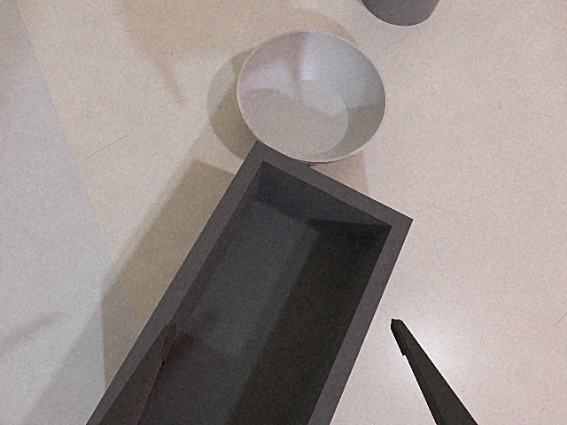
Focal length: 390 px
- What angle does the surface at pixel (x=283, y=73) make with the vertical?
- Approx. 41 degrees
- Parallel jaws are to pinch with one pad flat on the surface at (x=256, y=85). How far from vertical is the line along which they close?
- Approx. 54 degrees
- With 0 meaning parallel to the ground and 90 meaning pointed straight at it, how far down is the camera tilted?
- Approx. 72 degrees
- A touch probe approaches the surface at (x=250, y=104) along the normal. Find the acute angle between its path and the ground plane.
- Approx. 34 degrees
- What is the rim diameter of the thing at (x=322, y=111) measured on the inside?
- Approx. 3.7 in
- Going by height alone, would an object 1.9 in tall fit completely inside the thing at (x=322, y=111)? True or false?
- False
